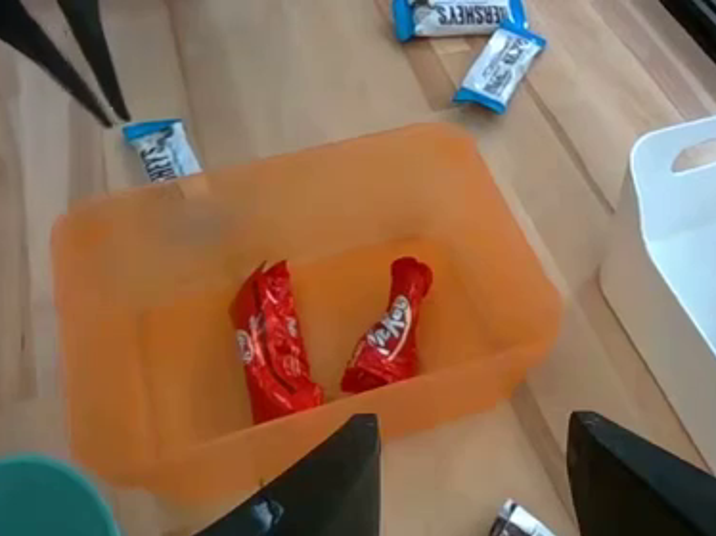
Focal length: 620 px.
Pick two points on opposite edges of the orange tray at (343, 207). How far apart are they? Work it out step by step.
Actual span ≈ 18.5 cm
Edge pixels: (63, 370), (537, 262)
Apparent span = √((537 - 63)² + (370 - 262)²) = 486 px
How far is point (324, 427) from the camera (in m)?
0.234
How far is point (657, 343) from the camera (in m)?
0.287
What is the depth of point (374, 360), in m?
0.270
